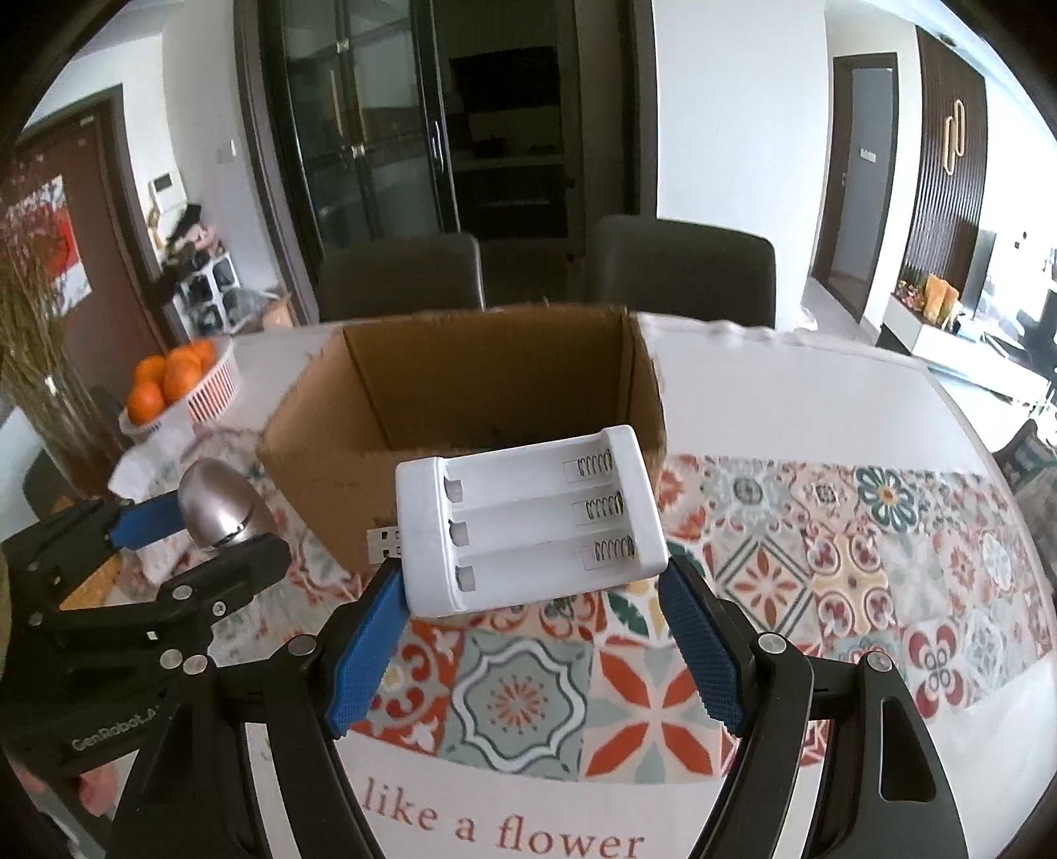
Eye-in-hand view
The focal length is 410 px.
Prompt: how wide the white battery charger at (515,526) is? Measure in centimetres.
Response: 5 cm

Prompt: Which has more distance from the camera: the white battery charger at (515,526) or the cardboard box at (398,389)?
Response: The cardboard box

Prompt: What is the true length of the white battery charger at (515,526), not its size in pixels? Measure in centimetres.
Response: 7 cm

